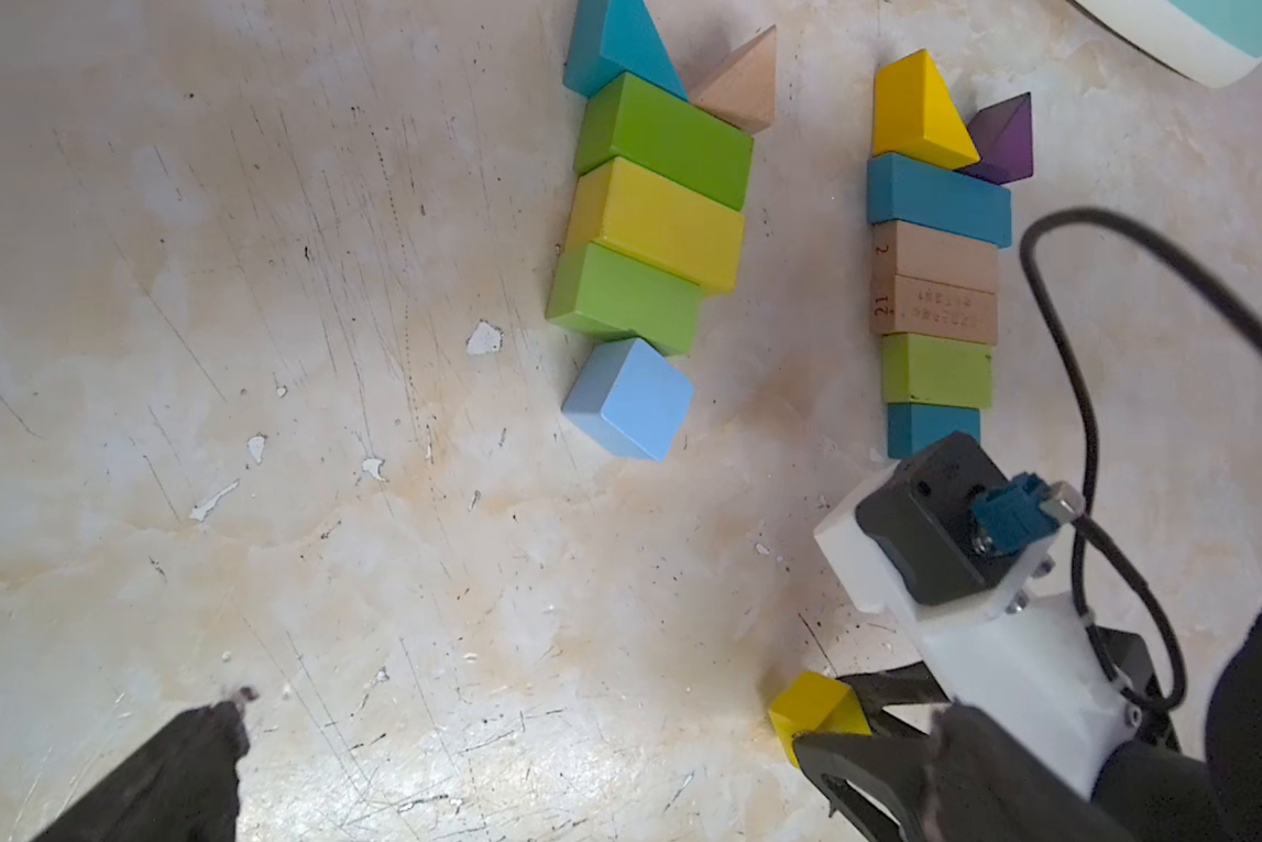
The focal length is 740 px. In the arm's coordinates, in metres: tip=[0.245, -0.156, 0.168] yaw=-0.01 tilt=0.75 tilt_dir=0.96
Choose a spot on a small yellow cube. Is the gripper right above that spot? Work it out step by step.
Small yellow cube: at (815, 704)
Where the gripper would land: (341, 567)
Gap right in the picture ≈ 0.183 m
Gap up in the picture ≈ -0.062 m
Picture right, in the arm's axes = (cos(yaw), sin(yaw)) = (cos(-0.01), sin(-0.01)) = (1.000, -0.010)
Picture up, in the arm's axes = (-sin(yaw), cos(yaw)) = (0.010, 1.000)
Move = gap right × picture right + gap up × picture up = 0.183 × (1.000, -0.010) + (-0.062) × (0.010, 1.000) = (0.182, -0.064) m
New position = tip + move = (0.245, -0.156) + (0.182, -0.064) = (0.427, -0.220) m
Length of the move = √(0.182² + (-0.064)²) = 0.193 m
Lined up (within 0.02 m)? 0.193 ≥ 0.02, so no
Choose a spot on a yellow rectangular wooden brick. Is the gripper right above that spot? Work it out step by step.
Yellow rectangular wooden brick: at (639, 214)
Where the gripper would land: (341, 567)
Gap right in the picture ≈ 0.093 m
Gap up in the picture ≈ 0.110 m
Picture right, in the arm's axes = (cos(yaw), sin(yaw)) = (cos(-0.01), sin(-0.01)) = (1.000, -0.010)
Picture up, in the arm's axes = (-sin(yaw), cos(yaw)) = (0.010, 1.000)
Move = gap right × picture right + gap up × picture up = 0.093 × (1.000, -0.010) + 0.110 × (0.010, 1.000) = (0.094, 0.109) m
New position = tip + move = (0.245, -0.156) + (0.094, 0.109) = (0.339, -0.047) m
Length of the move = √(0.094² + 0.109²) = 0.144 m
Lined up (within 0.02 m)? 0.144 ≥ 0.02, so no
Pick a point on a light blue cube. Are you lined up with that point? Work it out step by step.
Light blue cube: at (632, 397)
Where the gripper would land: (341, 567)
Gap right in the picture ≈ 0.090 m
Gap up in the picture ≈ 0.050 m
Picture right, in the arm's axes = (cos(yaw), sin(yaw)) = (cos(-0.01), sin(-0.01)) = (1.000, -0.010)
Picture up, in the arm's axes = (-sin(yaw), cos(yaw)) = (0.010, 1.000)
Move = gap right × picture right + gap up × picture up = 0.090 × (1.000, -0.010) + 0.050 × (0.010, 1.000) = (0.090, 0.049) m
New position = tip + move = (0.245, -0.156) + (0.090, 0.049) = (0.335, -0.107) m
Length of the move = √(0.090² + 0.049²) = 0.102 m
Lined up (within 0.02 m)? 0.102 ≥ 0.02, so no
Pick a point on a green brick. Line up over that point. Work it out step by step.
Green brick: at (940, 370)
Where the gripper would land: (341, 567)
Gap right in the picture ≈ 0.268 m
Gap up in the picture ≈ 0.065 m
Picture right, in the arm's axes = (cos(yaw), sin(yaw)) = (cos(-0.01), sin(-0.01)) = (1.000, -0.010)
Picture up, in the arm's axes = (-sin(yaw), cos(yaw)) = (0.010, 1.000)
Move = gap right × picture right + gap up × picture up = 0.268 × (1.000, -0.010) + 0.065 × (0.010, 1.000) = (0.269, 0.062) m
New position = tip + move = (0.245, -0.156) + (0.269, 0.062) = (0.514, -0.094) m
Length of the move = √(0.269² + 0.062²) = 0.276 m
Lined up before the move (within 0.02 m)? 0.276 ≥ 0.02, so no
